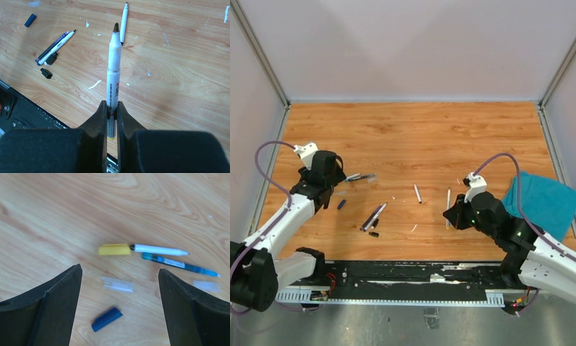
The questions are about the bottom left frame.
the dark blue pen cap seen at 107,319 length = 41 millimeters
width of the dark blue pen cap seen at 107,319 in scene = 15 millimeters
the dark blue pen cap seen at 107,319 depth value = 231 millimeters
